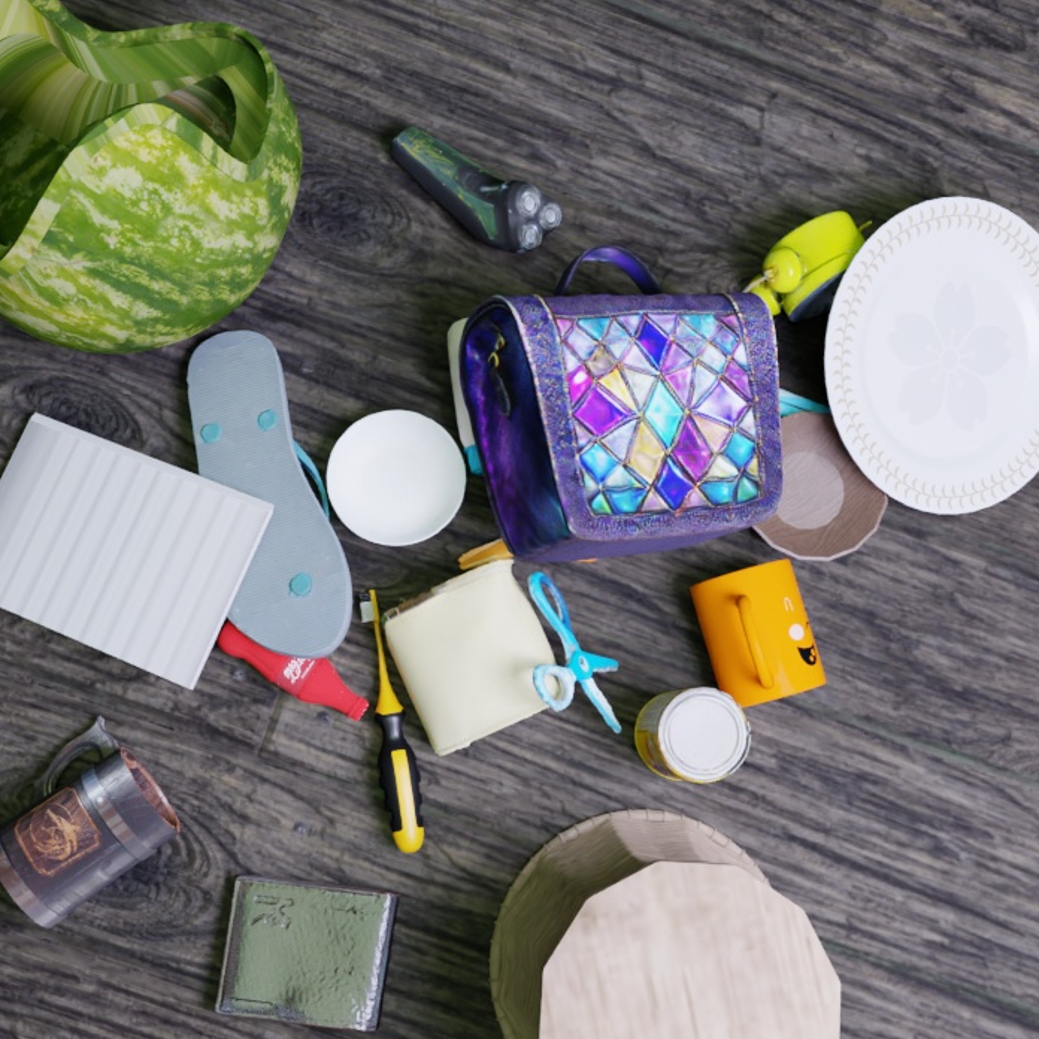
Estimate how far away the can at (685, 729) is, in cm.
99.4
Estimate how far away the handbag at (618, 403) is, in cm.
98.9
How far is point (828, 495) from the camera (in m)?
1.051
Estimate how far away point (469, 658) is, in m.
0.966
